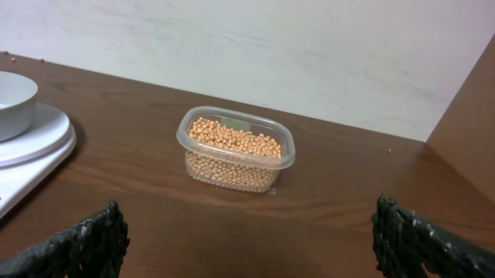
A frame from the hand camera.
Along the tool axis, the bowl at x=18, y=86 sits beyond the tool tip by 22.9 cm.
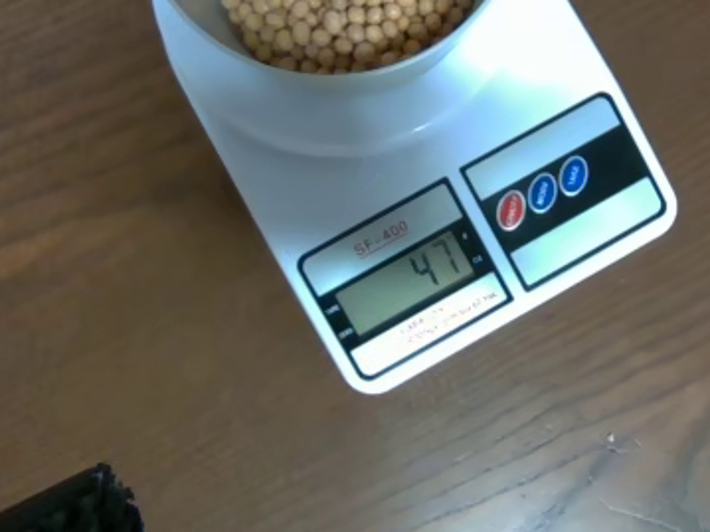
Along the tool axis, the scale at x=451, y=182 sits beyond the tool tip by 17.3 cm.
